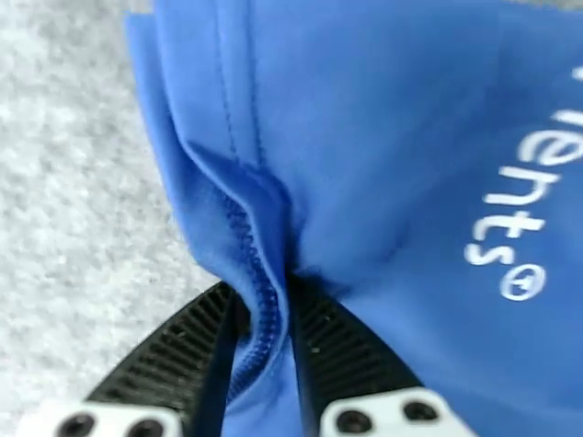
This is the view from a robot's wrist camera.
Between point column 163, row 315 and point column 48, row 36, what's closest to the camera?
Point column 48, row 36.

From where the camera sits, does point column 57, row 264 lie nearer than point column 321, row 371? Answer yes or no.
No.

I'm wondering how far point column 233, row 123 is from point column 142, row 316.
7.3 cm.

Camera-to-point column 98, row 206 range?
11.0 cm.

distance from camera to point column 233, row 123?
9.5 cm.

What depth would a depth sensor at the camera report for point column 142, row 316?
13.2 cm.

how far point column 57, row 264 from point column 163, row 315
3.4 cm.

